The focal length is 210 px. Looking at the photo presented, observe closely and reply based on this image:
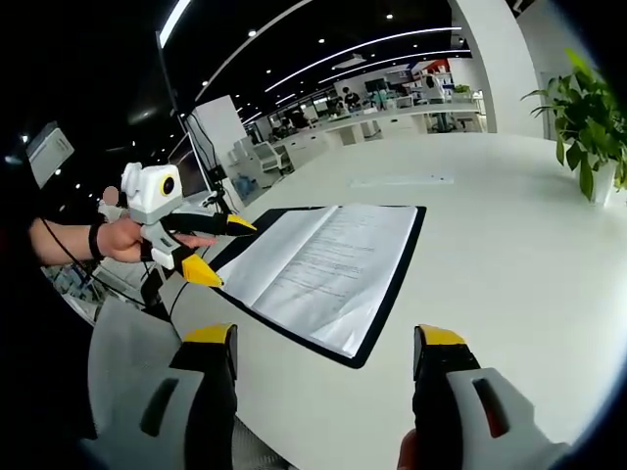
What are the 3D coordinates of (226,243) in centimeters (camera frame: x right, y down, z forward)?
(-28.5, 1.1, 57.8)

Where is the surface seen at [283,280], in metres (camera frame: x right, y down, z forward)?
(-0.062, 0.067, 0.330)

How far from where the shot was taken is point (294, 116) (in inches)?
180.90

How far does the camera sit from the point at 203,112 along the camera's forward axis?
134.80 inches

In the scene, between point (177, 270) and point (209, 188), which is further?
point (209, 188)

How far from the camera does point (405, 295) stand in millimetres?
239

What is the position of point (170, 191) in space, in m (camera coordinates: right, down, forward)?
(-0.193, -0.062, 0.209)

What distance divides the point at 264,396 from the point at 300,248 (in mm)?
269

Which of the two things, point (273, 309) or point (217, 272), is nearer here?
point (273, 309)

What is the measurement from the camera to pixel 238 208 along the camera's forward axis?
210.6 cm

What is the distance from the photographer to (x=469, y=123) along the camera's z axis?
2.69m

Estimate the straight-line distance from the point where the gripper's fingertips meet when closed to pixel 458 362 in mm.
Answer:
91

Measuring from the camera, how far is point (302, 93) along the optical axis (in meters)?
4.74

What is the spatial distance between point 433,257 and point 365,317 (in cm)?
13.5

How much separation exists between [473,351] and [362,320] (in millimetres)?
134

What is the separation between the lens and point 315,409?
6.24 inches

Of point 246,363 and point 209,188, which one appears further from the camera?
point 209,188

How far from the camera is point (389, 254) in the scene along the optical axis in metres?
0.30

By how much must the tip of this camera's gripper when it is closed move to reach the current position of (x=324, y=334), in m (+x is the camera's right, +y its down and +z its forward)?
(0.000, 0.048, 0.097)

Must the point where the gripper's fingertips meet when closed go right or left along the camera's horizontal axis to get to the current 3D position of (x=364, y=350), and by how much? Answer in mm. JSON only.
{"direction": "right", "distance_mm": 43}

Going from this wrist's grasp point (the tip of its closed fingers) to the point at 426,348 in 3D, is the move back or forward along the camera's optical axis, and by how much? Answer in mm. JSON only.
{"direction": "back", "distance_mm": 64}

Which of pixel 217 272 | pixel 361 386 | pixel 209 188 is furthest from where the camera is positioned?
pixel 209 188

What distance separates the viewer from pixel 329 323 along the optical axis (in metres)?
0.23

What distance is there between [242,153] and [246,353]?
407.7cm

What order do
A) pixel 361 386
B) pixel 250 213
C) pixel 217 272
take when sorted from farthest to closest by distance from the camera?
1. pixel 250 213
2. pixel 217 272
3. pixel 361 386

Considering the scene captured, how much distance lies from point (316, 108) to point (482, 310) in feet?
19.31

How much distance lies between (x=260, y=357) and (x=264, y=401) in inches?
2.57
